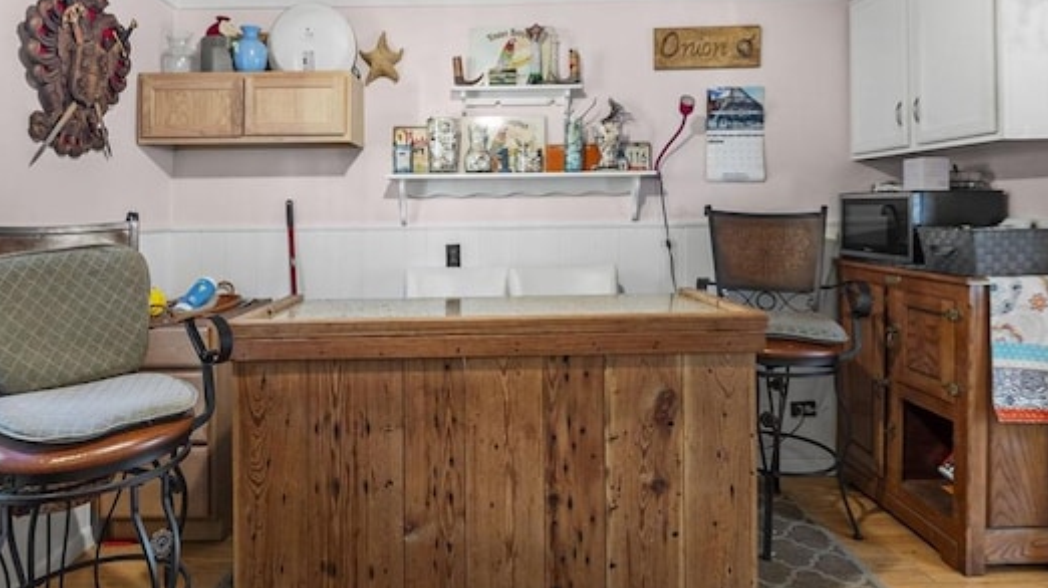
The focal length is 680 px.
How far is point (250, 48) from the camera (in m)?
3.346
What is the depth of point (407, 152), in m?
3.498
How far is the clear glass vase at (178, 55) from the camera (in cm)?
339.5
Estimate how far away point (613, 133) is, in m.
3.502
